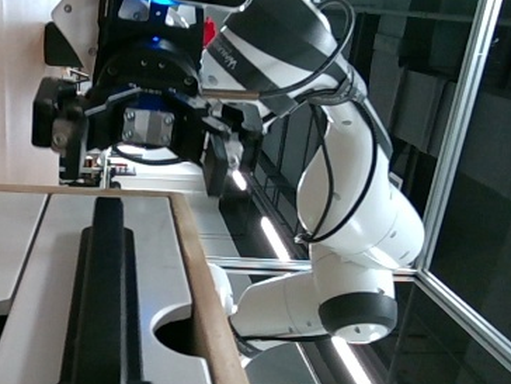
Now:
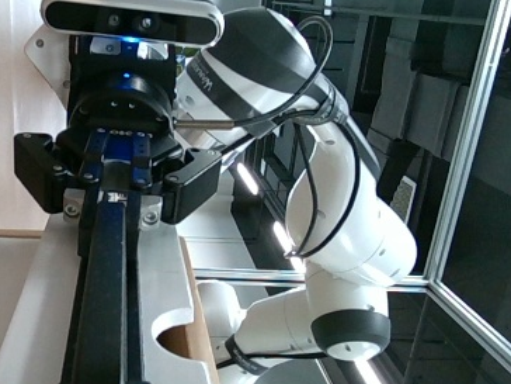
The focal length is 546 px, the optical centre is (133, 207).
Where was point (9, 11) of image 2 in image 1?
out of view
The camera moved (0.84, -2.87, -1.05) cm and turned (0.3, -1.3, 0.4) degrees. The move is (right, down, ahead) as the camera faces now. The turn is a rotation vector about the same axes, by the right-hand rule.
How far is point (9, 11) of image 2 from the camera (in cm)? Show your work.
Same point in image 1: out of view, so can't triangulate
Depth by eye ≈ 74.8 cm
